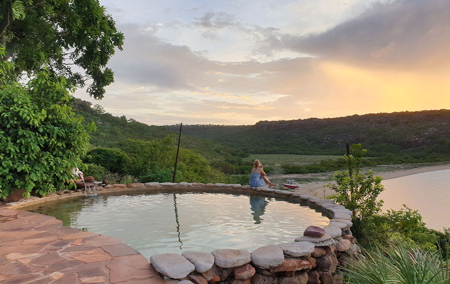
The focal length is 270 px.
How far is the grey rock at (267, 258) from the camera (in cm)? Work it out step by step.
Endpoints: (250, 256), (284, 256)
Actual span ≈ 38.0 cm
Apparent span = 284 - 250 = 34 px
Depth = focal length * actual span / apparent span = 270 * 38.0 / 34 = 301.8 cm
